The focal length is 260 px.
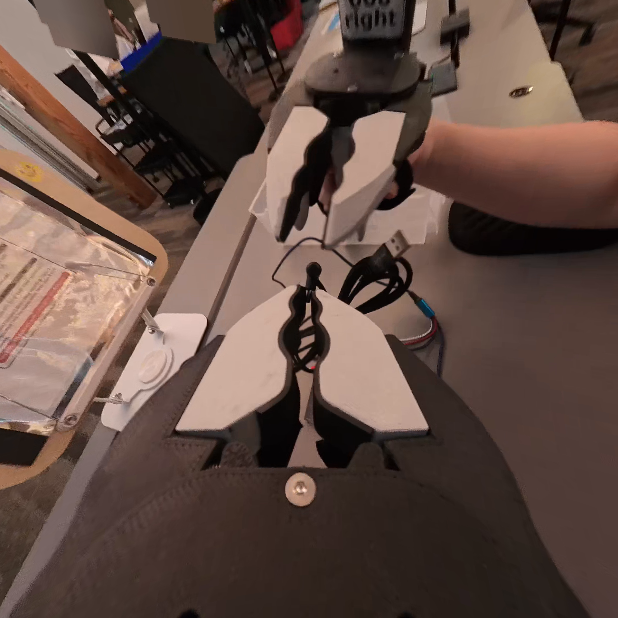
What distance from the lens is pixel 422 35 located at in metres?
0.803

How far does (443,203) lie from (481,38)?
0.619m

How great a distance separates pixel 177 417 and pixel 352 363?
5.1cm

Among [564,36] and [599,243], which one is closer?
[599,243]

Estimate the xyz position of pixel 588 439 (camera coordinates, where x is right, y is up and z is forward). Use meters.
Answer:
(0.252, -0.117, 0.233)

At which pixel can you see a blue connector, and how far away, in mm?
[425,306], 322 mm

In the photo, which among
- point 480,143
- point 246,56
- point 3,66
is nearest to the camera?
point 480,143

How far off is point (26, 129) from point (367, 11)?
16.554ft

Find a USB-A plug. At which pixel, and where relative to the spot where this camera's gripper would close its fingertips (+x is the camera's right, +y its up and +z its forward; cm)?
(397, 244), offset (5.1, 2.8, 0.2)

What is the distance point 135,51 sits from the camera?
1.689 meters

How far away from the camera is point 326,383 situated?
0.076 meters

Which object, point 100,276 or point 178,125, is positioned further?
point 178,125

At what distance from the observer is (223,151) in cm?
92.2

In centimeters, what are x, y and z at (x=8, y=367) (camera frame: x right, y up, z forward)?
(-32.6, -6.3, 28.1)

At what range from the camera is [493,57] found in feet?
1.992

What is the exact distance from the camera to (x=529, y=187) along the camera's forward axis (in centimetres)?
26.6

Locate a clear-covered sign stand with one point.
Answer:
(67, 317)

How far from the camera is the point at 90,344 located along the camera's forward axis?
330 mm

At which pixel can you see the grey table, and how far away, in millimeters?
[501,368], 284 millimeters

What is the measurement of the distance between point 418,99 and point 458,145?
0.128 metres

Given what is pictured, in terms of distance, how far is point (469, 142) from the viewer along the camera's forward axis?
24.9 centimetres
